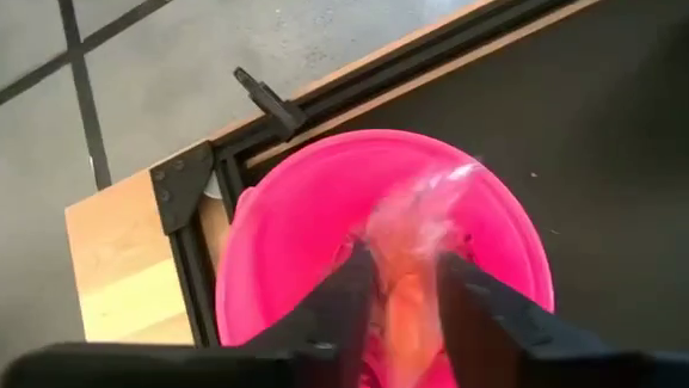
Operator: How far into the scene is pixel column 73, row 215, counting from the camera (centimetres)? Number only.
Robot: 36.8
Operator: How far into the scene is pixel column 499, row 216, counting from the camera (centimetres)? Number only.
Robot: 15.7
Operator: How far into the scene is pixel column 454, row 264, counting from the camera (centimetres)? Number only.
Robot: 9.2
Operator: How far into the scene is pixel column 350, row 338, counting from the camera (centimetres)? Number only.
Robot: 7.7
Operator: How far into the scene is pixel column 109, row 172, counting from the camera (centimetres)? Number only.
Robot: 143.6
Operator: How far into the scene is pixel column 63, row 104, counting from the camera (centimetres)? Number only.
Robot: 157.0
